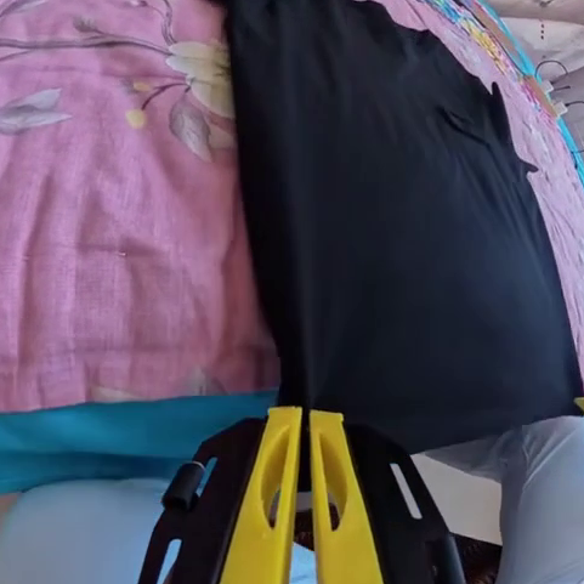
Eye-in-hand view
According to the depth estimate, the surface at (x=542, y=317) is 36 centimeters from the camera.
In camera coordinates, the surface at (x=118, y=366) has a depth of 15 centimeters.
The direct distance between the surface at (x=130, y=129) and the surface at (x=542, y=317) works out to 45 centimeters.
